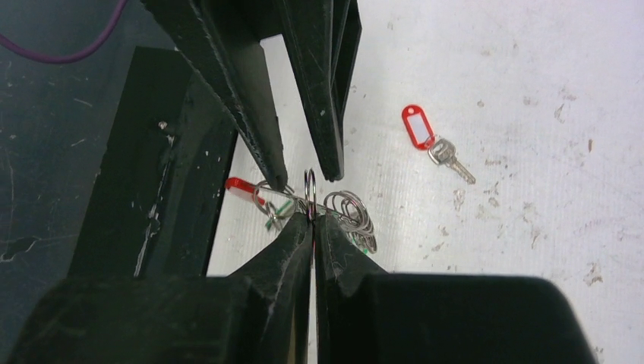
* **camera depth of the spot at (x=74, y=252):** 325 millimeters
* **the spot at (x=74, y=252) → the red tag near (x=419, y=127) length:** 366 millimeters
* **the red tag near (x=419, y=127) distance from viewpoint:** 328 millimeters
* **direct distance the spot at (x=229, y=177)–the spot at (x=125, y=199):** 109 millimeters
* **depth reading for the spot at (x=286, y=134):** 338 millimeters
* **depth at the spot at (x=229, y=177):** 332 millimeters
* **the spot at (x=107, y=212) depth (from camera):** 331 millimeters
